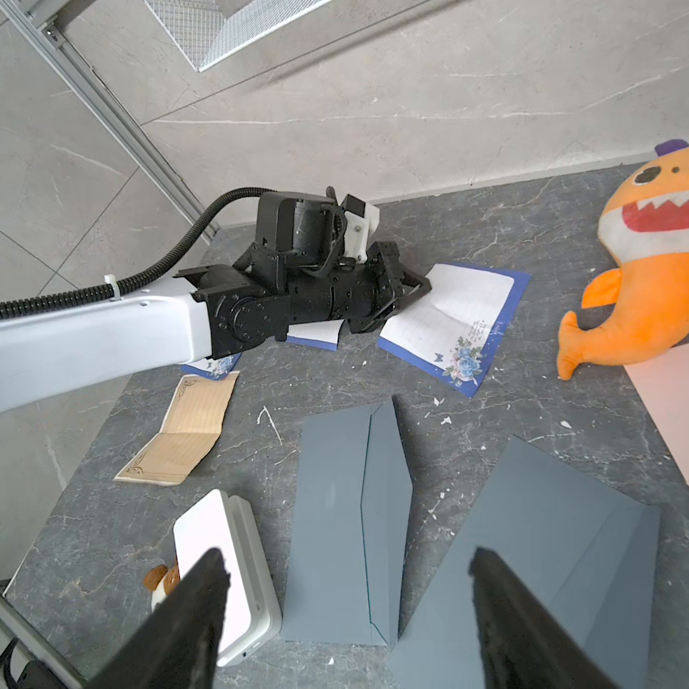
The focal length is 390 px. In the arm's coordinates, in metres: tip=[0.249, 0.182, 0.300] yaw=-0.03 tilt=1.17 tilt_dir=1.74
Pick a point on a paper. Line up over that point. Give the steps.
Paper: pixel (445, 333)
Going straight down, the gripper lands at: (506, 639)
Gap right in the picture ≈ -0.007 m
Gap up in the picture ≈ 0.283 m
Picture right, in the arm's axes = (cos(yaw), sin(yaw)) = (cos(-0.03), sin(-0.03)) = (1.000, -0.030)
Picture up, in the arm's axes = (-sin(yaw), cos(yaw)) = (0.030, 1.000)
Move = gap right × picture right + gap up × picture up = -0.007 × (1.000, -0.030) + 0.283 × (0.030, 1.000) = (0.001, 0.283) m
New position = tip + move = (0.249, 0.182) + (0.001, 0.283) = (0.250, 0.465) m
Length of the move = √(0.001² + 0.283²) = 0.283 m
Already lined up (within 0.02 m)? 0.283 ≥ 0.02, so no
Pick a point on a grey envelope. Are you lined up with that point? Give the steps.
Grey envelope: pixel (353, 496)
Going straight down, the gripper lands at: (506, 639)
Gap right in the picture ≈ -0.131 m
Gap up in the picture ≈ 0.118 m
Picture right, in the arm's axes = (cos(yaw), sin(yaw)) = (cos(-0.03), sin(-0.03)) = (1.000, -0.030)
Picture up, in the arm's axes = (-sin(yaw), cos(yaw)) = (0.030, 1.000)
Move = gap right × picture right + gap up × picture up = -0.131 × (1.000, -0.030) + 0.118 × (0.030, 1.000) = (-0.127, 0.122) m
New position = tip + move = (0.249, 0.182) + (-0.127, 0.122) = (0.122, 0.304) m
Length of the move = √((-0.127)² + 0.122²) = 0.176 m
Lined up (within 0.02 m)? 0.176 ≥ 0.02, so no
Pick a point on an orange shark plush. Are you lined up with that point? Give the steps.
Orange shark plush: pixel (686, 213)
Going straight down, the gripper lands at: (506, 639)
Gap right in the picture ≈ 0.217 m
Gap up in the picture ≈ 0.267 m
Picture right, in the arm's axes = (cos(yaw), sin(yaw)) = (cos(-0.03), sin(-0.03)) = (1.000, -0.030)
Picture up, in the arm's axes = (-sin(yaw), cos(yaw)) = (0.030, 1.000)
Move = gap right × picture right + gap up × picture up = 0.217 × (1.000, -0.030) + 0.267 × (0.030, 1.000) = (0.225, 0.260) m
New position = tip + move = (0.249, 0.182) + (0.225, 0.260) = (0.474, 0.442) m
Length of the move = √(0.225² + 0.260²) = 0.344 m
Lined up (within 0.02 m)? 0.344 ≥ 0.02, so no
